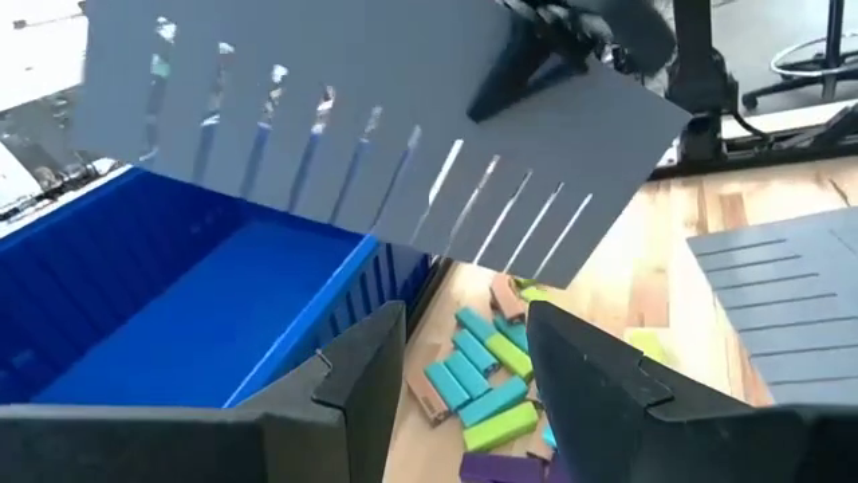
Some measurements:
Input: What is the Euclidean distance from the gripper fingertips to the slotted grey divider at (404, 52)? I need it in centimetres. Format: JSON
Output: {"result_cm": 20.8}
